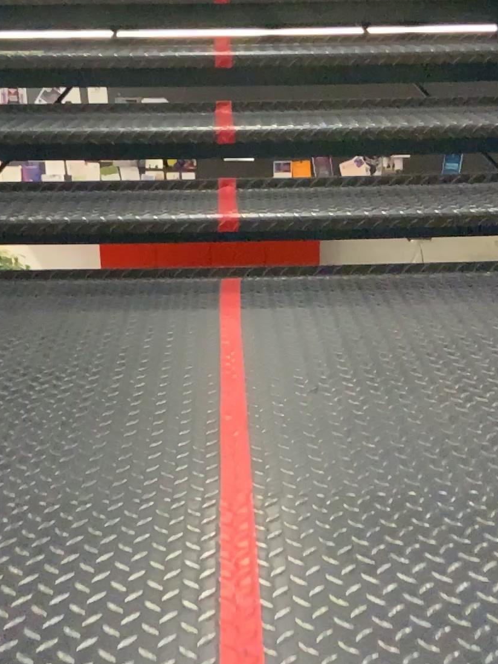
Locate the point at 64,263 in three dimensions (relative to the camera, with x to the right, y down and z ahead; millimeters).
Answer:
(-471, -173, 2479)

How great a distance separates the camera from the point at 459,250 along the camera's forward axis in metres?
2.47

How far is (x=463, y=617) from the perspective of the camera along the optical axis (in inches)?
42.9

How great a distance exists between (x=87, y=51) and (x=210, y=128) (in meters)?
0.50

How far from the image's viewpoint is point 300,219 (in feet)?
8.26

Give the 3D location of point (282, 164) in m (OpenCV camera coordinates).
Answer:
(0.09, -0.47, 2.71)

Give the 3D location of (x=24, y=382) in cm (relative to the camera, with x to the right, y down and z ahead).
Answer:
(-41, 9, 178)

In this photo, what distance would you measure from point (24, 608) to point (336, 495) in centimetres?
47

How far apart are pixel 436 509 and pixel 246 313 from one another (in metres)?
0.91

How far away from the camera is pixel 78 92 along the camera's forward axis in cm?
290

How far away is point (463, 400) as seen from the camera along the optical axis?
166cm

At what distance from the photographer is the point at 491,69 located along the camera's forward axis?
9.72ft

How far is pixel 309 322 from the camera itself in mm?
2069

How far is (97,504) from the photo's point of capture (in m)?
1.34

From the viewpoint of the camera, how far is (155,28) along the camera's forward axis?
317cm

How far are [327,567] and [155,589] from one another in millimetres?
213

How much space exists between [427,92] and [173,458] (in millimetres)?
1851
